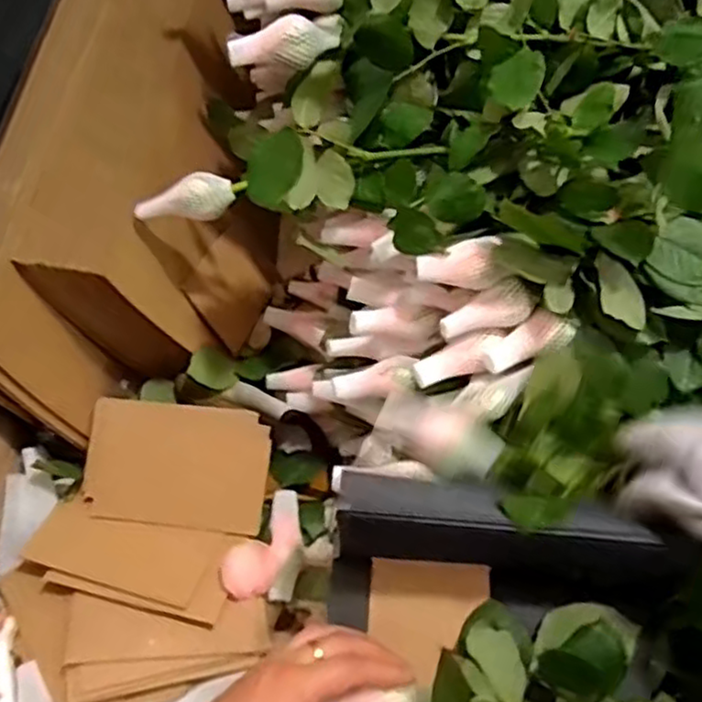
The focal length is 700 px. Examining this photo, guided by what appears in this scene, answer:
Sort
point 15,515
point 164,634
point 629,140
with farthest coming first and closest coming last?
point 15,515 > point 164,634 > point 629,140

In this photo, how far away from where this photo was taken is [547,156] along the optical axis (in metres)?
0.50

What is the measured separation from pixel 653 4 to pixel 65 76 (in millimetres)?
493

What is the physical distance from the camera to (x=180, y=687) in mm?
529

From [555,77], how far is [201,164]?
33.6 cm

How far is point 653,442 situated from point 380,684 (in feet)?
0.73

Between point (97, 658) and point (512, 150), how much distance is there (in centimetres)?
48.2

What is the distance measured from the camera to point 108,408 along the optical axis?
608mm

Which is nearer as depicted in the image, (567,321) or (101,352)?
(567,321)

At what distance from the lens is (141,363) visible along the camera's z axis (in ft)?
2.08

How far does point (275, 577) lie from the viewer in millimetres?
559

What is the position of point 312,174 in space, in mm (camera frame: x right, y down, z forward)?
(-28, -125, 494)

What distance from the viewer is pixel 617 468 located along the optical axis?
1.452 feet

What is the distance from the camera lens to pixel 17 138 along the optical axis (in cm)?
55.8

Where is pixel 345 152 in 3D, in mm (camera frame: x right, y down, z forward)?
(-4, -144, 505)

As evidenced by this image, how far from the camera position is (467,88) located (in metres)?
0.54

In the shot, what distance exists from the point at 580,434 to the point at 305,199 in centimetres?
24.7

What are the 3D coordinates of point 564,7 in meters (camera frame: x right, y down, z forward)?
(0.166, -0.267, 0.541)

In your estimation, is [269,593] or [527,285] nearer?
[527,285]

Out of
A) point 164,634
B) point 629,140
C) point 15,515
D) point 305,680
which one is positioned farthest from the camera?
point 15,515

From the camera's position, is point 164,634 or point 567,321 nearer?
point 567,321

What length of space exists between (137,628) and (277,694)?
0.578 feet

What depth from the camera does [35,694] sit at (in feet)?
1.73
